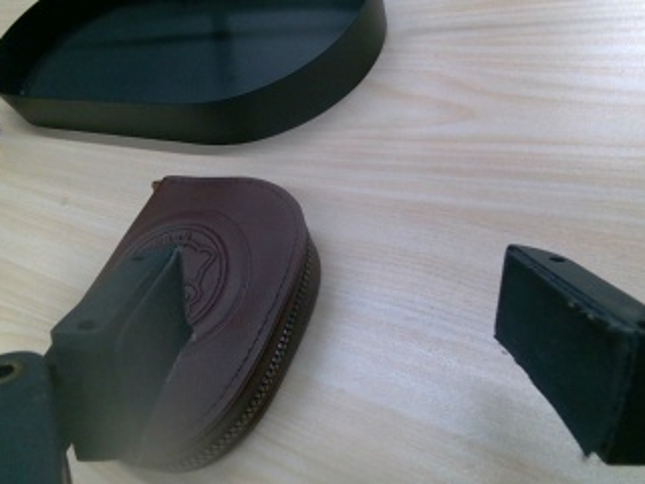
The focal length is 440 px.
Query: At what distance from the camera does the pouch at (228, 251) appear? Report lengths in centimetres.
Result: Roughly 16.1 cm.
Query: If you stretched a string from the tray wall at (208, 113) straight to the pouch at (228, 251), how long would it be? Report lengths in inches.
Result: It's about 3.4 in.
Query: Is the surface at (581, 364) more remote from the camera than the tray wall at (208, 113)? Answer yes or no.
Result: No
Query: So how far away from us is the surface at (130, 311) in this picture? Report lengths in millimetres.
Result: Close to 72 mm.
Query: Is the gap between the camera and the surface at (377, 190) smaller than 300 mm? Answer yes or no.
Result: Yes
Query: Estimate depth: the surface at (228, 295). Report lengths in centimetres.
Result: Close to 15.0 cm.
